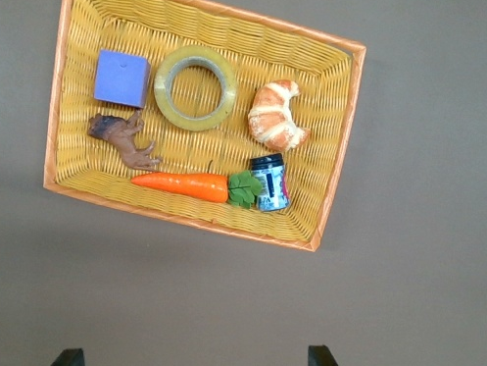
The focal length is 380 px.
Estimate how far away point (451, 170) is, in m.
0.585
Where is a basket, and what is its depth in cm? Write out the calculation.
Position in the image: (115, 14)
Edge pixels: (54, 78), (345, 146)
Size in pixels = √((345 − 54)² + (146 − 78)²) = 299 px
Actual size ≈ 39.3 cm
Distance = focal length × actual size ÷ size in pixels = 380 × 39.3 ÷ 299 = 49.9 cm
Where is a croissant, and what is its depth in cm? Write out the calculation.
Position in the image: (273, 129)
Edge pixels: (267, 84), (285, 150)
Size in pixels = √((285 − 267)² + (150 − 84)²) = 68 px
Actual size ≈ 9.5 cm
Distance = focal length × actual size ÷ size in pixels = 380 × 9.5 ÷ 68 = 53.1 cm
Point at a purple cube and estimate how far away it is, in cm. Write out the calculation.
Position in the image: (123, 73)
Edge pixels: (97, 74), (147, 83)
Size in pixels = √((147 − 97)² + (83 − 74)²) = 51 px
Actual size ≈ 6.4 cm
Distance = focal length × actual size ÷ size in pixels = 380 × 6.4 ÷ 51 = 47.7 cm
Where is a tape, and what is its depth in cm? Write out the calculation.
Position in the image: (188, 56)
Edge pixels: (176, 50), (214, 126)
Size in pixels = √((214 − 176)² + (126 − 50)²) = 85 px
Actual size ≈ 11.3 cm
Distance = focal length × actual size ÷ size in pixels = 380 × 11.3 ÷ 85 = 50.5 cm
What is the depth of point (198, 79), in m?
0.552
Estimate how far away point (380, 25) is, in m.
0.547
